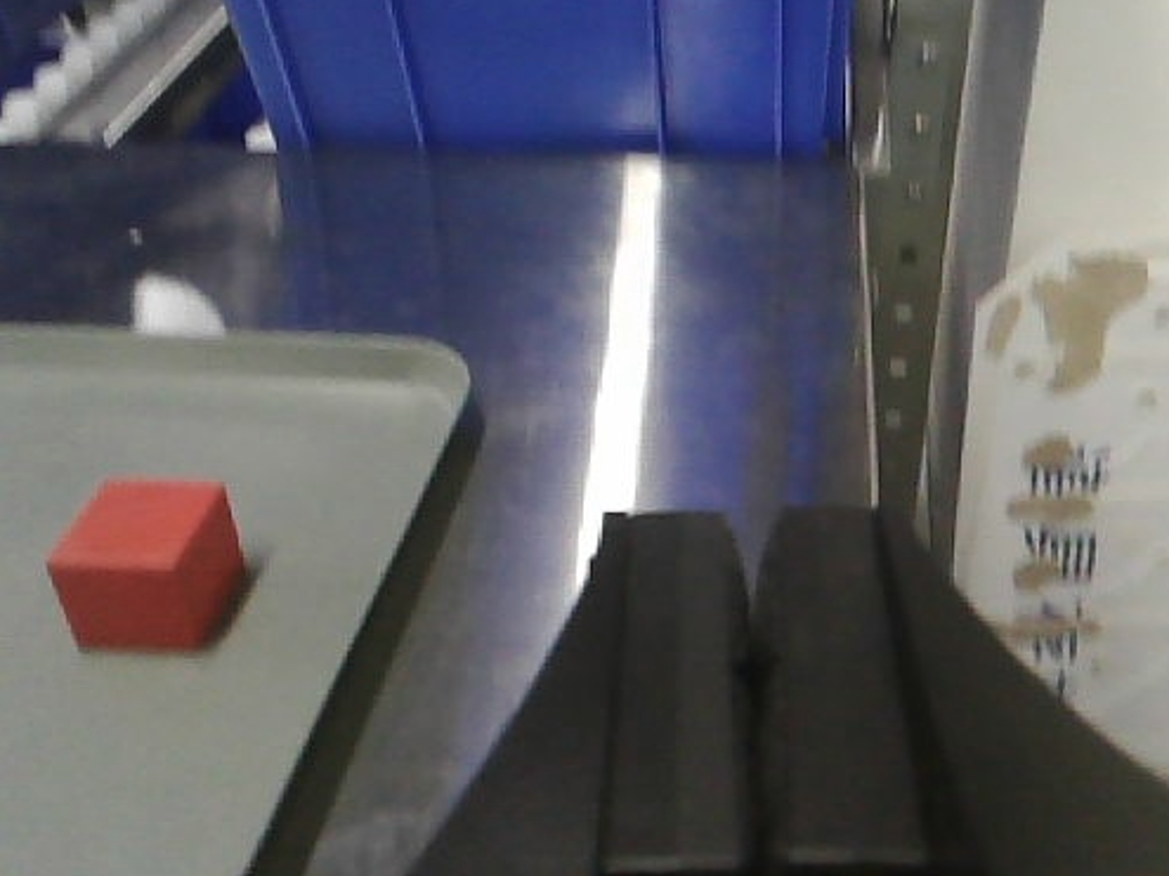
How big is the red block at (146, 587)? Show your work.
True size ≈ 4.7 cm
Opposite edges: (146, 480), (146, 648)
Size in pixels = 648 − 480 = 168 px
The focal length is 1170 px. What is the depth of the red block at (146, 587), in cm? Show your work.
Depth = focal length × true size ÷ size in pixels = 1170 × 4.7 ÷ 168 = 32.7 cm
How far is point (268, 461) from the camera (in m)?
0.407
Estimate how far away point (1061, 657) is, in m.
1.048
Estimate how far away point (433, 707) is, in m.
0.325
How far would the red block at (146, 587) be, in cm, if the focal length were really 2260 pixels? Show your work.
Depth = focal length × true size ÷ size in pixels = 2260 × 4.7 ÷ 168 = 63.2 cm
